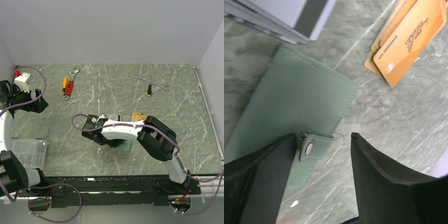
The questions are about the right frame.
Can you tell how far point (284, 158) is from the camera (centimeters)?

About 13 cm.

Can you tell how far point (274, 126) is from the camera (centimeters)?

About 14 cm.

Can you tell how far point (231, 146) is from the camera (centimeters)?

About 12 cm.

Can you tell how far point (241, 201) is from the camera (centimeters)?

About 7 cm.

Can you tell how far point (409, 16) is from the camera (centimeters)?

About 17 cm.

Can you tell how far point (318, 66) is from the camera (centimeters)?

About 14 cm.

